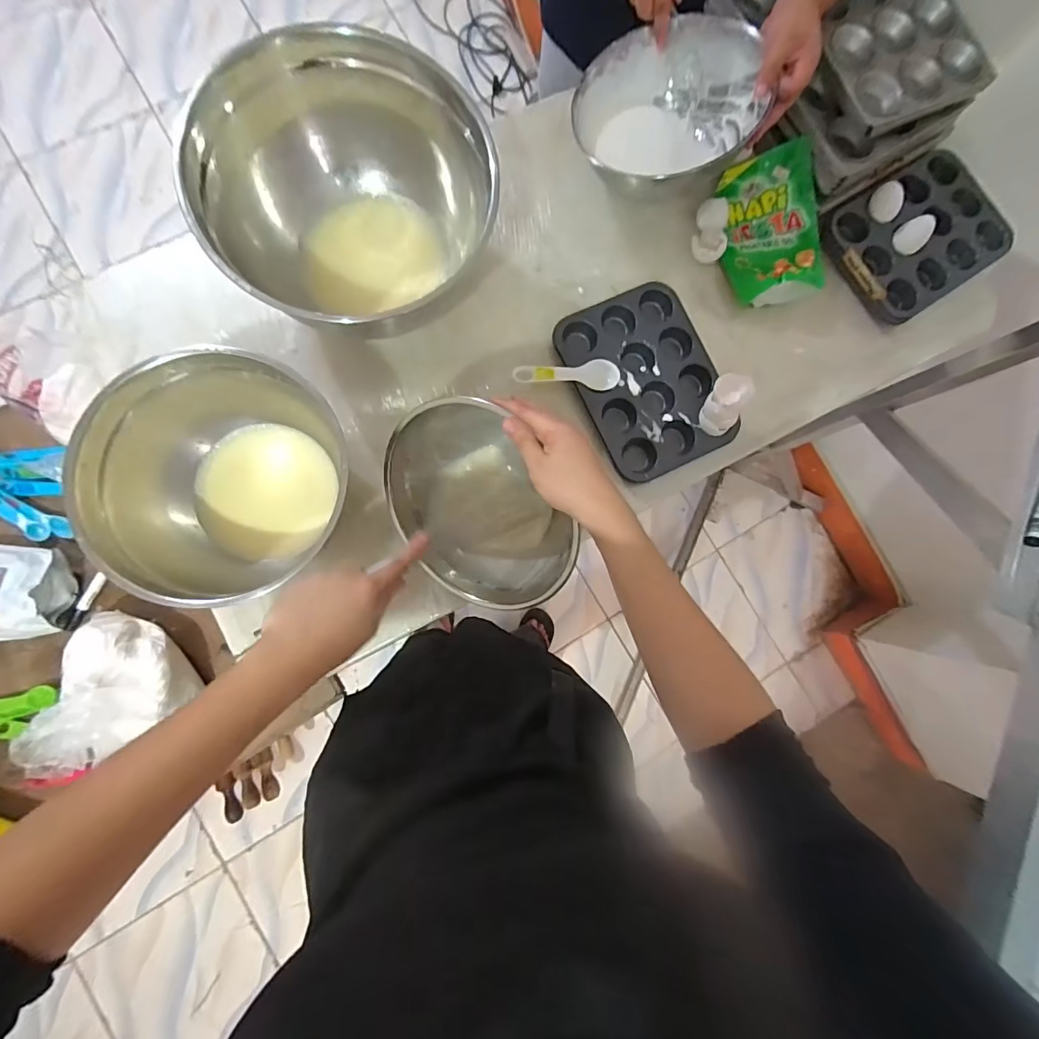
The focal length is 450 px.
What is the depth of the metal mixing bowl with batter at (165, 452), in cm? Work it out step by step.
Edges: (63, 477), (348, 477)
Real size across the line of sight: about 32.1 cm
Size in the image = 348 - 63 = 285 px
Depth = focal length * real size / size in the image = 450 * 32.1 / 285 = 50.7 cm
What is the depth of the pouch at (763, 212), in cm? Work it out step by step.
Edges: (760, 154), (776, 304)
Real size across the line of sight: about 21.2 cm
Size in the image = sqrt((776 - 760)^2 + (304 - 154)^2) = 151 px
Depth = focal length * real size / size in the image = 450 * 21.2 / 151 = 63.2 cm
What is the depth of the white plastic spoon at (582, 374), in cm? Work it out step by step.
Edges: (512, 375), (620, 375)
Real size across the line of sight: about 14.7 cm
Size in the image = 620 - 512 = 108 px
Depth = focal length * real size / size in the image = 450 * 14.7 / 108 = 61.2 cm
